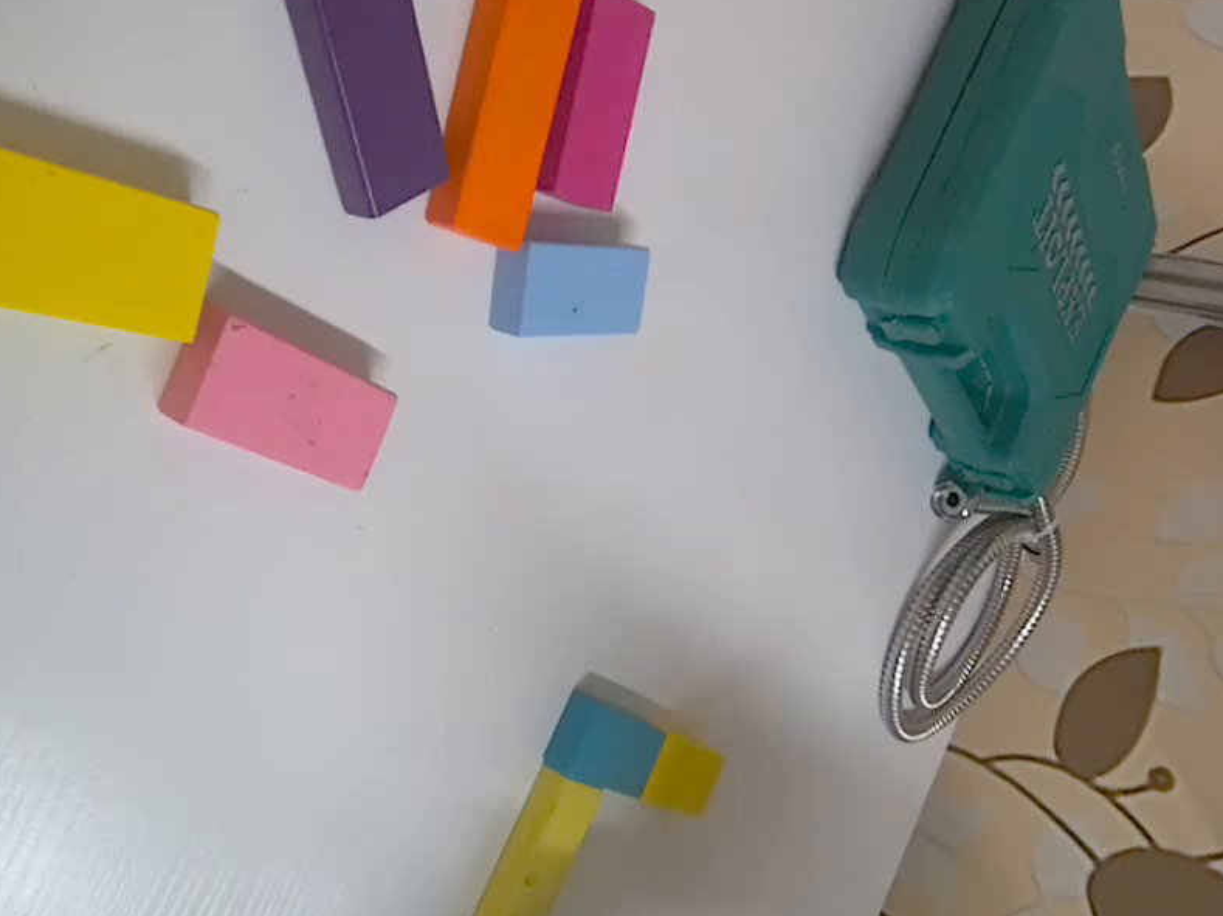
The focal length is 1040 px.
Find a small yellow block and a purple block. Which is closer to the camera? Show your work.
Small yellow block: at (24, 233), depth ~ 21.2 cm
Purple block: at (354, 19), depth ~ 25.5 cm
Comparison: 21.2 < 25.5
Closer to the camera: small yellow block
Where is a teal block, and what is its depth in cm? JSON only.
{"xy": [602, 749], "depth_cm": 41.5}
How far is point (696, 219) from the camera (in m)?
0.392
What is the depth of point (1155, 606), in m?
0.789
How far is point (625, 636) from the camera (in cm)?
43.2
